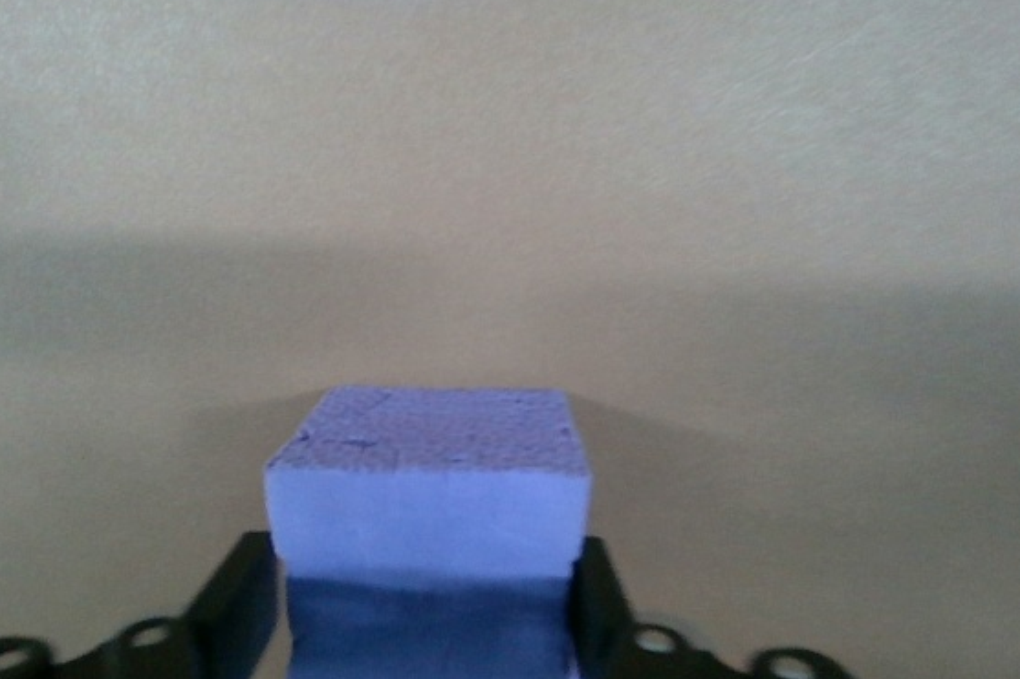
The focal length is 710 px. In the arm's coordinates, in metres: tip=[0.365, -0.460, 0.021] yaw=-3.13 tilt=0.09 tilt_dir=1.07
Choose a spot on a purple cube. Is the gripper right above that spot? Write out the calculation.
Purple cube: at (425, 471)
Going straight down, the gripper lands at: (422, 589)
Error right in the picture ~ 0.004 m
Error up in the picture ~ 0.039 m
Picture right, in the arm's axes = (cos(yaw), sin(yaw)) = (cos(-3.13), sin(-3.13)) = (-1.000, -0.012)
Picture up, in the arm's axes = (-sin(yaw), cos(yaw)) = (0.012, -1.000)
Move = error right * picture right + error up * picture up = 0.004 * (-1.000, -0.012) + 0.039 * (0.012, -1.000) = (-0.004, -0.039) m
Target = tip + move = (0.365, -0.460) + (-0.004, -0.039) = (0.361, -0.499) m
Length of the move = sqrt((-0.004)**2 + (-0.039)**2) = 0.039 m
Lined up (within 0.02 m)? 0.039 >= 0.02, so no
